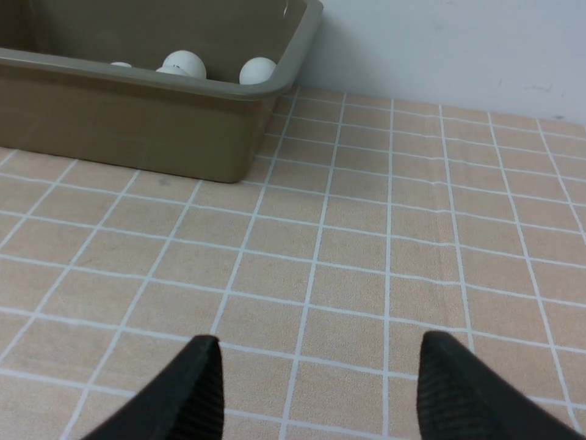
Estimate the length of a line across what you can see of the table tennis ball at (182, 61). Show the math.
True span ≈ 3.6 cm
Opposite edges: (168, 56), (206, 69)
Span in pixels = sqrt((206 - 168)^2 + (69 - 56)^2) = 40 px
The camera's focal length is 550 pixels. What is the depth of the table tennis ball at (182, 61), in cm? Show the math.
Distance = focal length * true span / span in pixels = 550 * 3.6 / 40 = 49.5 cm
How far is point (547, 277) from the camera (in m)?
0.365
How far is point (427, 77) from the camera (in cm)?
55.3
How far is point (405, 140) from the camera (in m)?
0.499
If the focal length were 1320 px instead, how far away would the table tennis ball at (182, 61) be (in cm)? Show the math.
Distance = focal length * true span / span in pixels = 1320 * 3.6 / 40 = 118.8 cm
